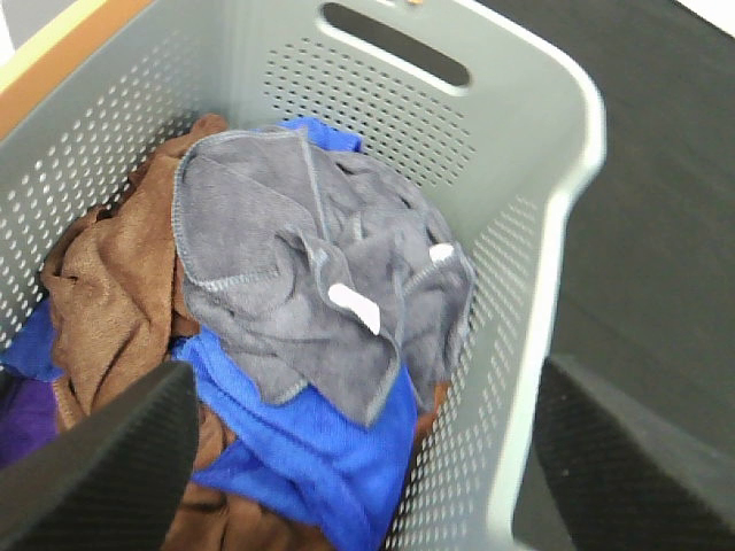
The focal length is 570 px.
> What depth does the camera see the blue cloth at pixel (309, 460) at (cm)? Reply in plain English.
Seen from the camera, the blue cloth at pixel (309, 460) lies at a depth of 30.8 centimeters.
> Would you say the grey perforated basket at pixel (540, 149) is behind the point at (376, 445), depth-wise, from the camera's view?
yes
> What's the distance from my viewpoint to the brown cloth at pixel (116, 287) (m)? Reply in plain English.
In this image, the depth of the brown cloth at pixel (116, 287) is roughly 0.317 meters.
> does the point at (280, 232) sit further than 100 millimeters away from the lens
yes
